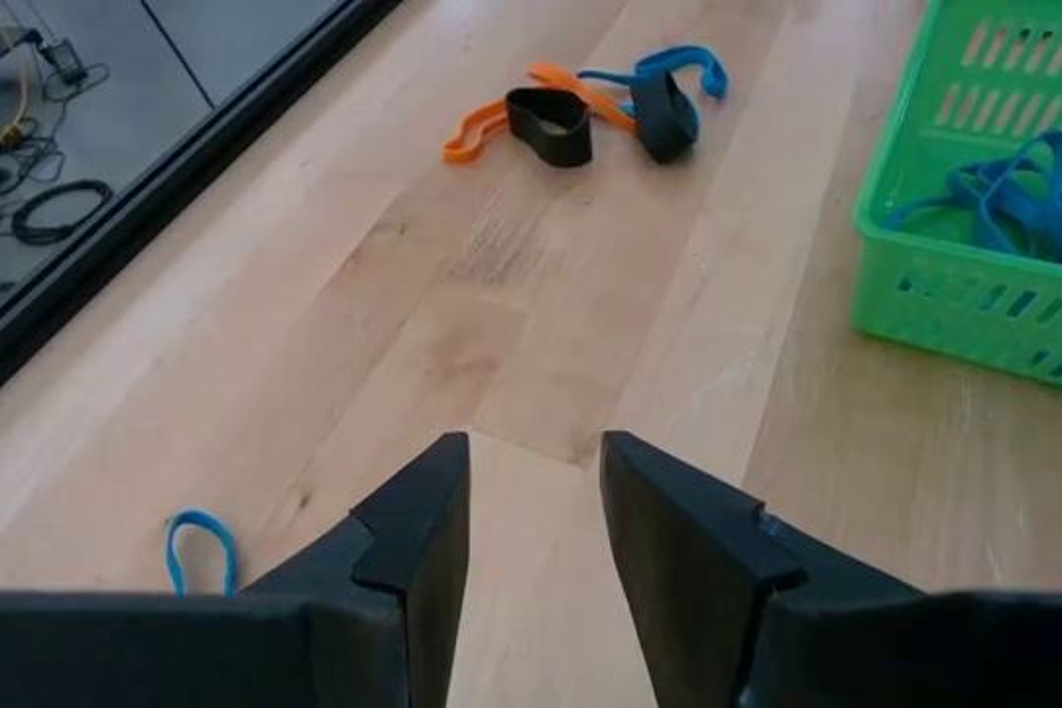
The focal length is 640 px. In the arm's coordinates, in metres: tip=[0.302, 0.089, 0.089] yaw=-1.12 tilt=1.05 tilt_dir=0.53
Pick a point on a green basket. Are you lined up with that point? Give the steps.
Green basket: pixel (1003, 71)
Spot straight below the gripper: (560, 642)
Offset right in the image: about 0.196 m
Offset up in the image: about 0.196 m
Image right, in the arm's axes = (cos(yaw), sin(yaw)) = (cos(-1.12), sin(-1.12)) = (0.436, -0.900)
Image up, in the arm's axes = (-sin(yaw), cos(yaw)) = (0.900, 0.436)
Move = offset right * image right + offset up * image up = 0.196 * (0.436, -0.900) + 0.196 * (0.900, 0.436) = (0.262, -0.091) m
New position = tip + move = (0.302, 0.089) + (0.262, -0.091) = (0.564, -0.002) m
Distance to move = sqrt(0.262^2 + (-0.091)^2) = 0.277 m
Lined up (within 0.02 m)? 0.277 >= 0.02, so no
